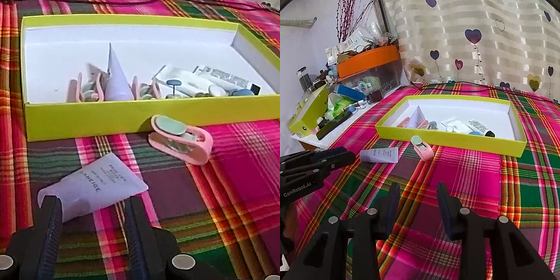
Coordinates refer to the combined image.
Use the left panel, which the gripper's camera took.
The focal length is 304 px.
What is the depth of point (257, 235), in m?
0.175
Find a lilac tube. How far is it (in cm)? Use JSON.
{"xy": [95, 187], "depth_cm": 17.6}
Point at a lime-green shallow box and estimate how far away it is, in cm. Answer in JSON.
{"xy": [98, 119], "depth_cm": 22.0}
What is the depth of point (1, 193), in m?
0.186
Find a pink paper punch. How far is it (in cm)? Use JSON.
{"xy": [181, 139], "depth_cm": 21.0}
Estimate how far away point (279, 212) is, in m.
0.189
